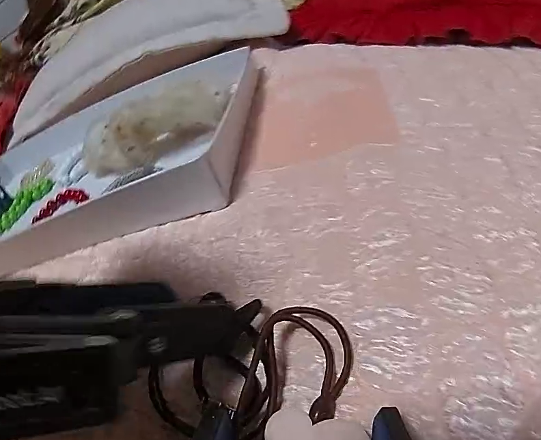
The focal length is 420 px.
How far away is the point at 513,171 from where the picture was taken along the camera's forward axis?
188 millimetres

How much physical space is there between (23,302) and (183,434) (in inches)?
3.10

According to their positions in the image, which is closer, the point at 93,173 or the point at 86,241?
the point at 86,241

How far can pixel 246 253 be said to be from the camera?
19.9 cm

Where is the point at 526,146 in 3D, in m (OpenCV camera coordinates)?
(0.138, -0.048, 0.200)

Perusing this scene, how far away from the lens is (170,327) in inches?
4.75

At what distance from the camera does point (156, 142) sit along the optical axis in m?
0.296

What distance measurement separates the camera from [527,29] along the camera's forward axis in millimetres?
304

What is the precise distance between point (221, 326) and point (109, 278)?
110 millimetres

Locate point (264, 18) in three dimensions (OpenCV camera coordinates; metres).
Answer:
(-0.009, -0.218, 0.415)

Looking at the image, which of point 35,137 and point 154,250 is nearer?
point 154,250

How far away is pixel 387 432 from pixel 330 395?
31 millimetres

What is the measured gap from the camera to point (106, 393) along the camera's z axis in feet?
0.264

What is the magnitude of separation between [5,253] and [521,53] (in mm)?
436

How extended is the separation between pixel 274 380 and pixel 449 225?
0.100 metres

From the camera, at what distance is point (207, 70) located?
0.390m

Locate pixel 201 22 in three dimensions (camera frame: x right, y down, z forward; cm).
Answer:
(-7.6, -22.2, 42.8)

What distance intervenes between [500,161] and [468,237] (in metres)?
0.062

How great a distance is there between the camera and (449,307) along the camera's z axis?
14.1 centimetres

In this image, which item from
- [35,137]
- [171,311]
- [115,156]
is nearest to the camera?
[171,311]

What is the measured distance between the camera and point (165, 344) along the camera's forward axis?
0.120m

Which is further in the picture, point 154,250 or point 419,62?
point 419,62

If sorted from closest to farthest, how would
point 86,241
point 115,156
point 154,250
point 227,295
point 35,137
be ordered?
point 227,295, point 154,250, point 86,241, point 115,156, point 35,137
